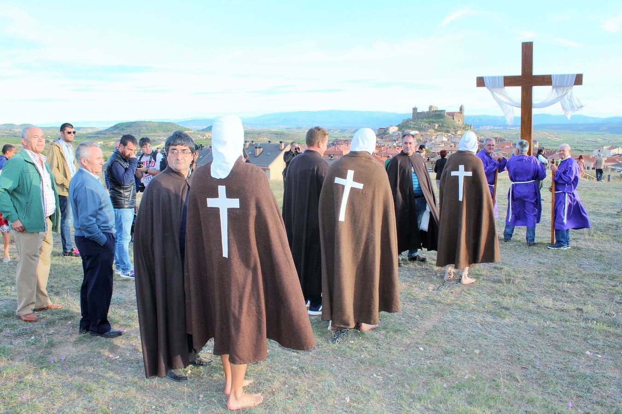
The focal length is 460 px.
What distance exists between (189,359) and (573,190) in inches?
298

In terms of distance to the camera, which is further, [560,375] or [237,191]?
[560,375]

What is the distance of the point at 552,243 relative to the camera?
331 inches

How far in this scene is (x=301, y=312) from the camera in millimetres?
3365

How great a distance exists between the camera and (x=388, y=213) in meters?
4.55

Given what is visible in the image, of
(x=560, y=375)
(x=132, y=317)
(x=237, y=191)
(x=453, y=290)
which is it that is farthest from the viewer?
(x=453, y=290)

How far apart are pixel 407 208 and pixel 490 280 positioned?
5.13 ft

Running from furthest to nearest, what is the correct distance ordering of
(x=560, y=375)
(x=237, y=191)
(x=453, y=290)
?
(x=453, y=290) → (x=560, y=375) → (x=237, y=191)

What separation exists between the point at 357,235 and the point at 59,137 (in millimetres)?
5750

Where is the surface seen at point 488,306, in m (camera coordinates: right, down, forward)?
(2.14, 1.19, 5.53)

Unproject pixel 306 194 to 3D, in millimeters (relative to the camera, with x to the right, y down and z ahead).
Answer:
(-55, -145, 5258)

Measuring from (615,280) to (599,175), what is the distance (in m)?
24.1

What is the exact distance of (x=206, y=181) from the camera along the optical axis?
3.23 metres

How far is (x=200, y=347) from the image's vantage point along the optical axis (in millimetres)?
3596

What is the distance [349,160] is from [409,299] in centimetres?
223

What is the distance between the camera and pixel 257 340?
3.33 meters

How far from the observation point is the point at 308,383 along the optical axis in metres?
3.82

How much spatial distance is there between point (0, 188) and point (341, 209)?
11.7ft

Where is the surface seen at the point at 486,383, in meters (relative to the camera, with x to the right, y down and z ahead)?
(1.45, 1.46, 3.79)

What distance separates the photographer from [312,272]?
525 cm

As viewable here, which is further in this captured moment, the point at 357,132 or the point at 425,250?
the point at 425,250

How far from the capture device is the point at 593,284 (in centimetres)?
627

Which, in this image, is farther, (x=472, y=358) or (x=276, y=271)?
(x=472, y=358)
